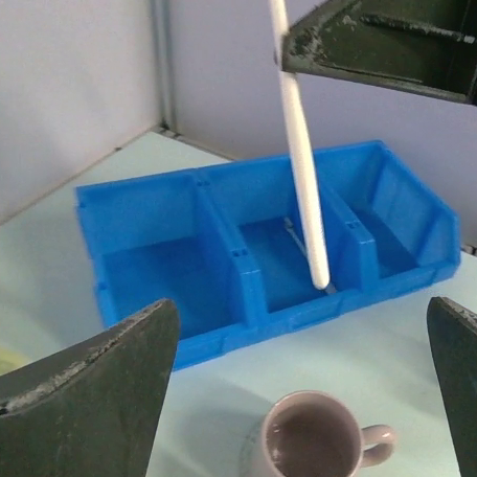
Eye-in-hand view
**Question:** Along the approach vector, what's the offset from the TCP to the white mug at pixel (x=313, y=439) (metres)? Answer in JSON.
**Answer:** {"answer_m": 0.066}

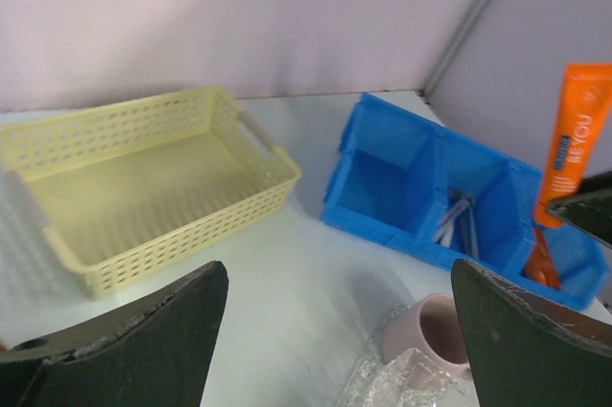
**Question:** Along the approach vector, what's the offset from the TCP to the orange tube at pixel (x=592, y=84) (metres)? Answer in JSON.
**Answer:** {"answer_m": 0.194}

